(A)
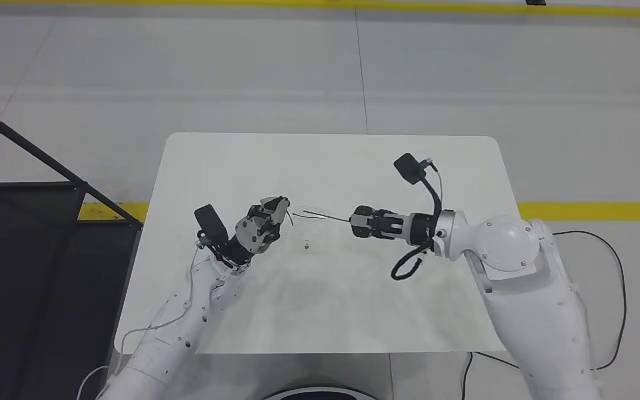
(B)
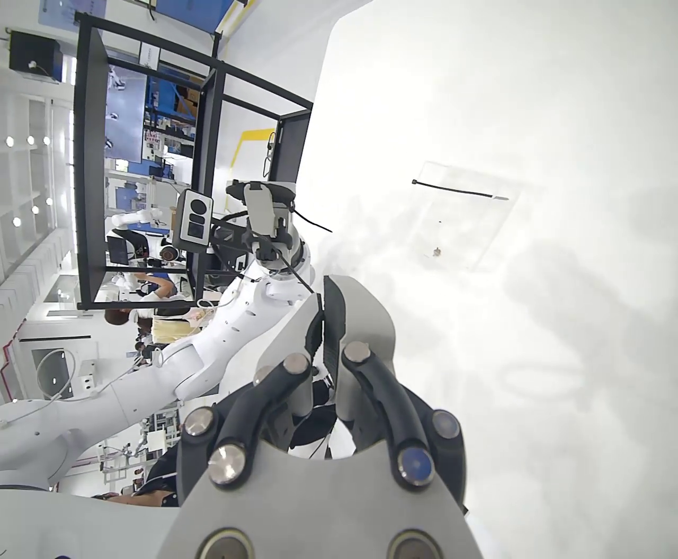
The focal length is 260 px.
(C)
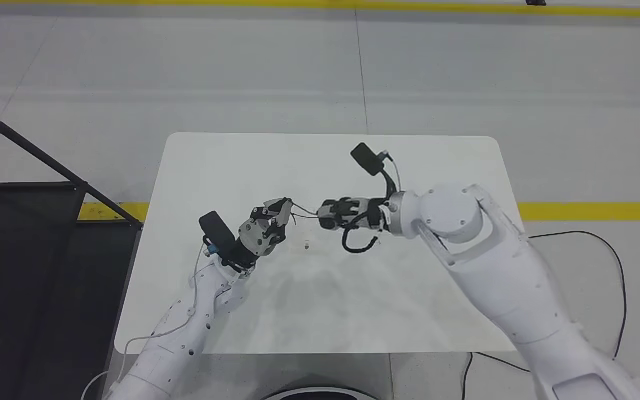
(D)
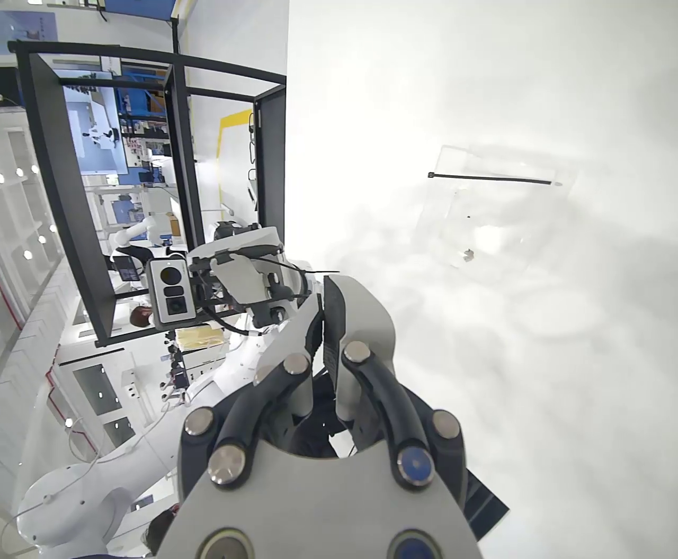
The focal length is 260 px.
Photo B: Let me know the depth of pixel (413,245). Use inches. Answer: 13.5 inches
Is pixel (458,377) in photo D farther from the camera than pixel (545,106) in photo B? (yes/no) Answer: yes
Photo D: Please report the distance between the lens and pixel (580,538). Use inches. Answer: 7.9 inches
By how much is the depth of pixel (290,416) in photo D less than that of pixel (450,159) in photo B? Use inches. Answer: 8.5 inches
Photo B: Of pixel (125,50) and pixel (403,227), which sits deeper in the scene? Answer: pixel (125,50)
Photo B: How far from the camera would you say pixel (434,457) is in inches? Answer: 2.5 inches
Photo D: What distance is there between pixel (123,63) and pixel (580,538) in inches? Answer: 191.0 inches
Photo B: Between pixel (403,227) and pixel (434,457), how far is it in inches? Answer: 12.8 inches
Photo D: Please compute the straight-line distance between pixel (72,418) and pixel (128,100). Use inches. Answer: 187.4 inches
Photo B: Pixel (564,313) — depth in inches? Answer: 8.3 inches
